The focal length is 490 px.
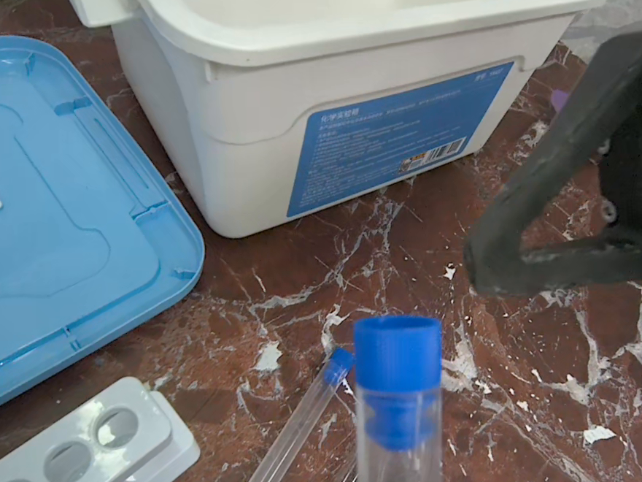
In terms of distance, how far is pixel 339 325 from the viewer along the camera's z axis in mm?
347

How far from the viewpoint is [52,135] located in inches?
15.31

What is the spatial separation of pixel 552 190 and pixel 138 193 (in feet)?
1.03

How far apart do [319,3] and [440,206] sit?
224mm

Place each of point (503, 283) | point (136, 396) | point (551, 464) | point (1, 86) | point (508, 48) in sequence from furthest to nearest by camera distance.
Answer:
point (1, 86)
point (508, 48)
point (551, 464)
point (136, 396)
point (503, 283)

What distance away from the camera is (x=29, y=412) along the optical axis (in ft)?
0.96

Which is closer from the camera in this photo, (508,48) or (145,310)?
(145,310)

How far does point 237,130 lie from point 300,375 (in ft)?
0.48

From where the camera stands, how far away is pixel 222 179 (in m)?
0.31

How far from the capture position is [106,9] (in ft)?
0.85

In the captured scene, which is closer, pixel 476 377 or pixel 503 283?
pixel 503 283

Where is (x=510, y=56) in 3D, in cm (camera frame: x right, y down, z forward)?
(14.1, -12.7, 34.8)

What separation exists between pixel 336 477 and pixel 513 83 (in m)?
0.31

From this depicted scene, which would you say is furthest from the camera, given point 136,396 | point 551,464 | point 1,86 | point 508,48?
point 1,86

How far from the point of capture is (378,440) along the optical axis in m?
0.08

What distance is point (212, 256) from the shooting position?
0.36 meters

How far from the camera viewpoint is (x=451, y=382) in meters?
0.34

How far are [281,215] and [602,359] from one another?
276 millimetres

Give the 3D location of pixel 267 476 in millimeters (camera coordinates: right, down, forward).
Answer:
(-28, 124, 281)

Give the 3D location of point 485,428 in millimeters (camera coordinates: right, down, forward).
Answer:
(115, 121, 320)

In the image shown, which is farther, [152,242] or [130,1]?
[152,242]

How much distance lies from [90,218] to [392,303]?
0.21m

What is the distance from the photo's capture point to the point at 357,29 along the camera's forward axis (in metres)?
0.24
